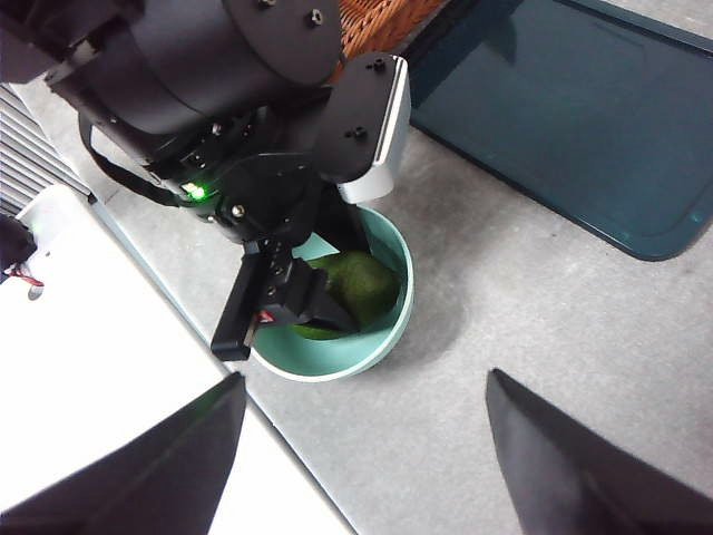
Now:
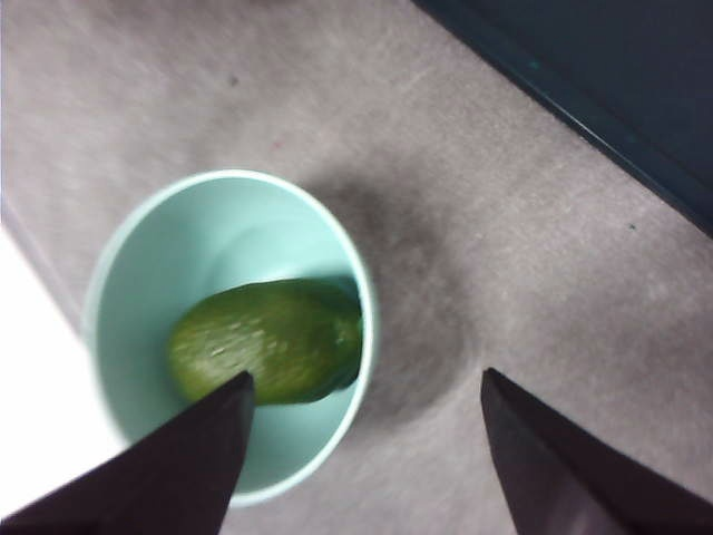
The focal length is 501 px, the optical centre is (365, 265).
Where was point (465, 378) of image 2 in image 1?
[465, 330]
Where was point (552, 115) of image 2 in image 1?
[503, 182]
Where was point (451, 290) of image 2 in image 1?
[453, 280]
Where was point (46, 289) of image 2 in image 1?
[175, 310]
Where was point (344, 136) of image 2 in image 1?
[383, 201]
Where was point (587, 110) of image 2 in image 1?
[521, 177]
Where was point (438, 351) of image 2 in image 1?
[447, 316]
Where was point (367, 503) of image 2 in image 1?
[406, 418]
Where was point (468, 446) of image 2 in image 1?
[470, 370]
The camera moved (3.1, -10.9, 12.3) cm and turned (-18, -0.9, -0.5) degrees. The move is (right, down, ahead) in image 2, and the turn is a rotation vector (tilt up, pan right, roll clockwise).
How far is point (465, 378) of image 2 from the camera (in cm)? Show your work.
Match in image 1: (465, 330)
Lens distortion: small
Without the rotation = (465, 330) rotated by (18, 0.9, 0.5) degrees = (474, 172)
Parallax in y = 172 − 378 = -206 px
Pixels from centre = 172 − 265 = -93 px
Depth = (focal length × move down − pixels from centre × move ahead) / parallax = (501 × (-10.9) − (-93) × 12.3) / (-206) = (-5460.9 − (-1143.9)) / (-206) = -4317 / (-206) = 21.0 cm
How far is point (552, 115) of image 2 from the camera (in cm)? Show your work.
Match in image 1: (503, 182)
Lens distortion: small
Without the rotation = (503, 182) rotated by (18, 0.9, 0.5) degrees = (529, 6)
Parallax in y = 6 − 115 = -109 px
Pixels from centre = 6 − 265 = -259 px
Depth = (focal length × move down − pixels from centre × move ahead) / parallax = (501 × (-10.9) − (-259) × 12.3) / (-109) = (-5460.9 − (-3185.7)) / (-109) = -2275.2 / (-109) = 20.9 cm
